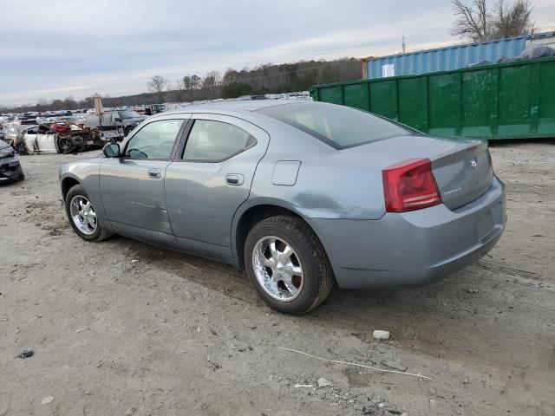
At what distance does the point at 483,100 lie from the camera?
1120cm

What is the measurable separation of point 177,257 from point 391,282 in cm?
273

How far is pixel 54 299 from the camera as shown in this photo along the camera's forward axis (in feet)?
13.9

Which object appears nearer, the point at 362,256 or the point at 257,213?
the point at 362,256

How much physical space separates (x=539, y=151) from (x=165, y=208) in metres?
9.04

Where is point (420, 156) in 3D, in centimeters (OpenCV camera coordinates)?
(93, -34, 307)

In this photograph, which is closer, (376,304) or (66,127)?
(376,304)

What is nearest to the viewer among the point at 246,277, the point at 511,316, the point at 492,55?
the point at 511,316

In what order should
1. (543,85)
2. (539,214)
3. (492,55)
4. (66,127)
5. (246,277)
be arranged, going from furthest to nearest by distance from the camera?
(66,127) → (492,55) → (543,85) → (539,214) → (246,277)

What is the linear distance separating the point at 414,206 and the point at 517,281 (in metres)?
1.65

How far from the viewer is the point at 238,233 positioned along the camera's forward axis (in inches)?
148

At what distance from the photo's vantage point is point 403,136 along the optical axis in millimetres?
3777

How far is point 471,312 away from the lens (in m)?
3.48

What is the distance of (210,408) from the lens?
8.65 feet

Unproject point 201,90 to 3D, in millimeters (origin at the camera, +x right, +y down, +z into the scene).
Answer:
(-9179, -14214, 57125)

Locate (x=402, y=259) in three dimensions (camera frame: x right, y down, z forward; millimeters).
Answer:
(779, 321, 2936)

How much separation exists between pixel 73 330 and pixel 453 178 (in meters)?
3.01

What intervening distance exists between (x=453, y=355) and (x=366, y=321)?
70cm

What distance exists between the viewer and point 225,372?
2980 millimetres

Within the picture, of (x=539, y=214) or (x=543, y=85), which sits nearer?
(x=539, y=214)

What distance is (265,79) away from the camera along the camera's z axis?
49.5m

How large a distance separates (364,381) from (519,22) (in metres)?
49.6

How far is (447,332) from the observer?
3.25m
